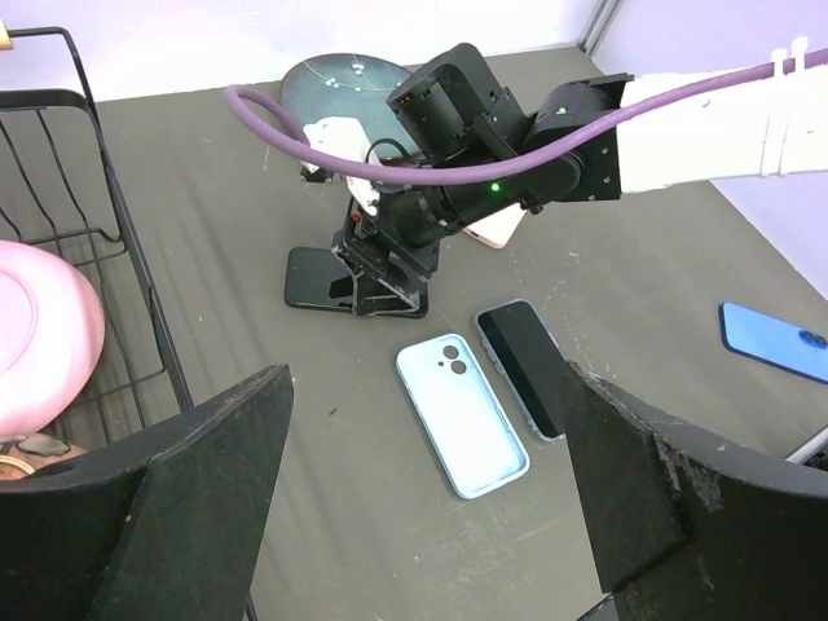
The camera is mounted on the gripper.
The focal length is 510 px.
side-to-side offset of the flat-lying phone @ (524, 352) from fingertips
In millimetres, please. 104 mm right
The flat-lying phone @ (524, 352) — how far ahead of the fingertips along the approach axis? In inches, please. ~8.8 in
